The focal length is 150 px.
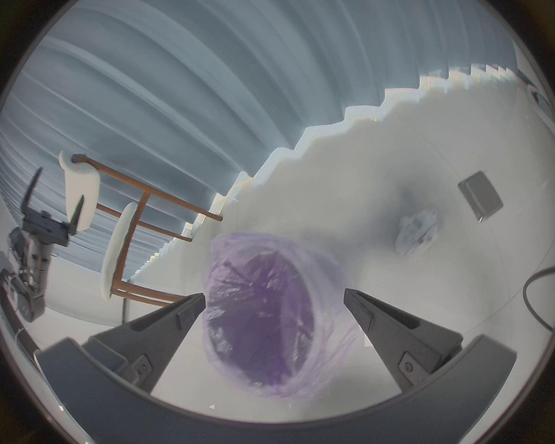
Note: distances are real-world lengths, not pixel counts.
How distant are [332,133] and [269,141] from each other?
10.78 inches

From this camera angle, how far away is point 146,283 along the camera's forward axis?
1.39 m

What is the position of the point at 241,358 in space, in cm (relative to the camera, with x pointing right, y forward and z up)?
(-5.9, 19.0, -22.3)

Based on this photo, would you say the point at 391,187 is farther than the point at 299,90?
No

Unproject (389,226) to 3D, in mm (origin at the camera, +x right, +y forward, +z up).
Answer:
(283, 324, -10)

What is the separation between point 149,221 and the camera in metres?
0.77

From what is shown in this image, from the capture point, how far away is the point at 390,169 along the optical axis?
1.185 feet

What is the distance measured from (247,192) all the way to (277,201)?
0.714 ft

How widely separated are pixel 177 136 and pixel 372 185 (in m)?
0.75

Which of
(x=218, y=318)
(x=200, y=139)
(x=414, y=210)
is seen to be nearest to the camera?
(x=218, y=318)

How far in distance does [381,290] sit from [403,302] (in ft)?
0.19

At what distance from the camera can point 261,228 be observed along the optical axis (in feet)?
1.91

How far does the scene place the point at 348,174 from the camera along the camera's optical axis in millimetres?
442

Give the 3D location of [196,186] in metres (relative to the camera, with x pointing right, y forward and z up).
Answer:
(-0.439, 0.745, 0.193)

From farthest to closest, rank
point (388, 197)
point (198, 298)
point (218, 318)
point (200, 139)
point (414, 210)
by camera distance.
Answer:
point (200, 139) > point (388, 197) > point (414, 210) > point (218, 318) > point (198, 298)

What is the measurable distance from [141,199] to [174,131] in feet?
1.01

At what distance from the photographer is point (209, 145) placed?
598 millimetres

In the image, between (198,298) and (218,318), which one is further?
(218,318)

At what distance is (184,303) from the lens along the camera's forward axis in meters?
0.07

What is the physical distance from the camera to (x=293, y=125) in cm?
54.5

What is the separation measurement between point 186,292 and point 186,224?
45.4 centimetres

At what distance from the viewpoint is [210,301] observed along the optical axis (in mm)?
248

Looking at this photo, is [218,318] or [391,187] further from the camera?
[391,187]
